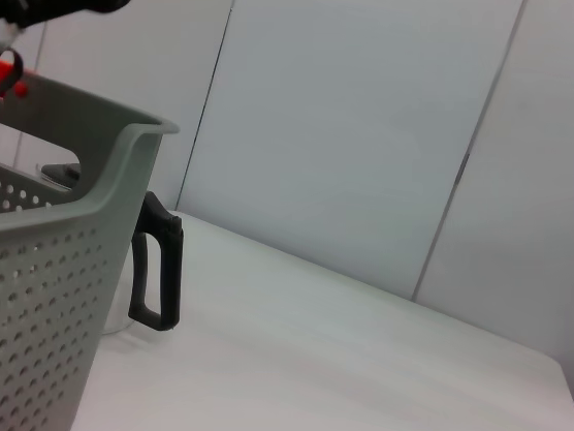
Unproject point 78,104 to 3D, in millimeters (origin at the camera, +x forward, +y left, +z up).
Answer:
(381, 127, 67)

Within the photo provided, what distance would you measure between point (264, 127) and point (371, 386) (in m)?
0.48

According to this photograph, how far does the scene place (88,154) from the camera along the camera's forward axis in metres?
0.38

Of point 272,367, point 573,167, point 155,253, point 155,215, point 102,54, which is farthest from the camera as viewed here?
point 102,54

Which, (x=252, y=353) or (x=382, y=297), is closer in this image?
(x=252, y=353)

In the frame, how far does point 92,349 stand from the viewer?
13.70 inches

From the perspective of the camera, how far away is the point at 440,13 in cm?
85.5

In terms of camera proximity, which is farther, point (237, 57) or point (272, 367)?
point (237, 57)

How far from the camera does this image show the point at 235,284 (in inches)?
28.84

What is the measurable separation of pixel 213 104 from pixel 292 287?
0.34m

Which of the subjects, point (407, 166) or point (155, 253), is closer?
point (155, 253)

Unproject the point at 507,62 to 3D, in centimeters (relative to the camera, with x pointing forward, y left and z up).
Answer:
(83.7, -28.9, 20.1)

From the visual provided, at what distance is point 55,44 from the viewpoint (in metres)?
0.94

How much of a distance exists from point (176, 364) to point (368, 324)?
304 mm

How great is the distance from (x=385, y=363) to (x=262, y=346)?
0.14 meters

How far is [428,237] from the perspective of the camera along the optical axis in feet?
2.92

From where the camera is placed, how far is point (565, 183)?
83.1 cm

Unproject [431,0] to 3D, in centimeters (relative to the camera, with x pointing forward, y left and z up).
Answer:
(85.7, -19.4, 29.1)

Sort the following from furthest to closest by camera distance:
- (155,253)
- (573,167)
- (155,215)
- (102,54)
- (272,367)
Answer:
(102,54), (573,167), (155,253), (272,367), (155,215)

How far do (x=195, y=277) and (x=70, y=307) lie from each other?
0.41 metres

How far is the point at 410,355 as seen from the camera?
0.69 metres

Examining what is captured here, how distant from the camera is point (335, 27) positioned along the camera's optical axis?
90.0 centimetres

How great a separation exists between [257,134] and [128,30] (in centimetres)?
24.1
